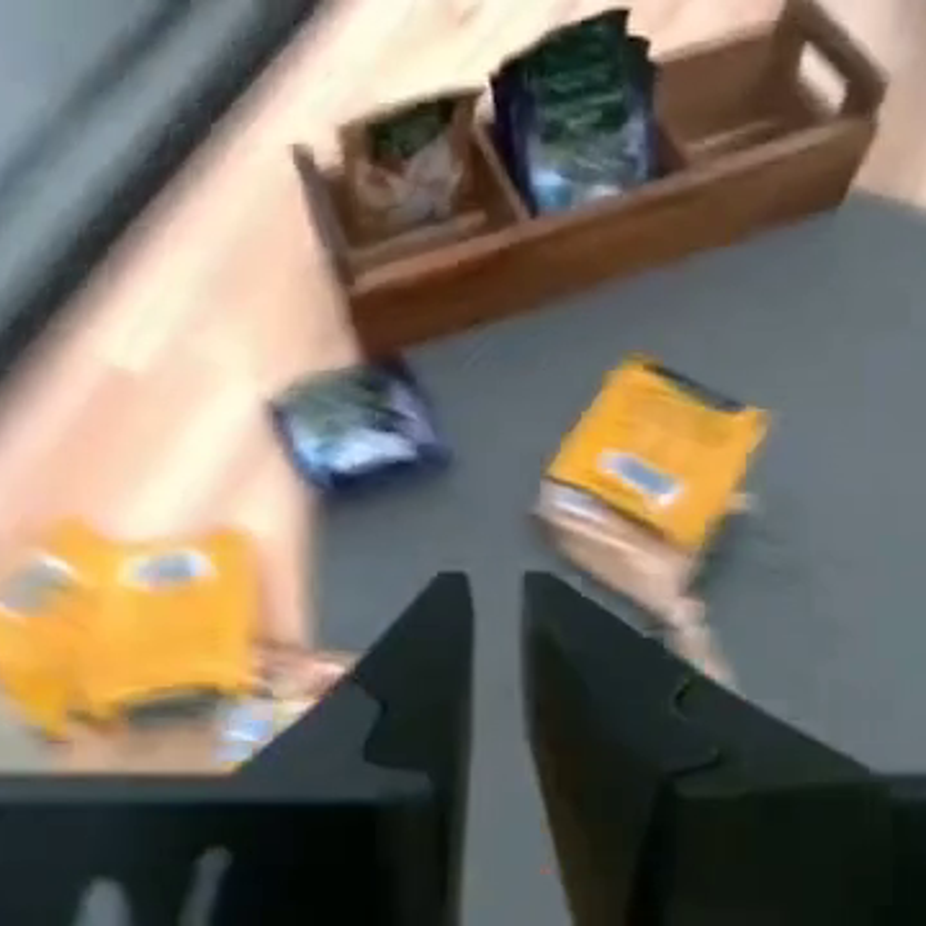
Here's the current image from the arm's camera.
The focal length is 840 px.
Operator: Does the dark blue packet measure more than 10 centimetres in width?
Robot: Nope.
Operator: Would the tray at 623,194 need to be nudged right or left to be horizontally centred in the image?
Robot: Left.
Operator: The dark blue packet is where the tray at 623,194 has to end up. Which way does it move, left or right?
Robot: Left.
Operator: in the photo, does the tray at 623,194 have to go down or up to get to the dark blue packet?
Robot: Down.
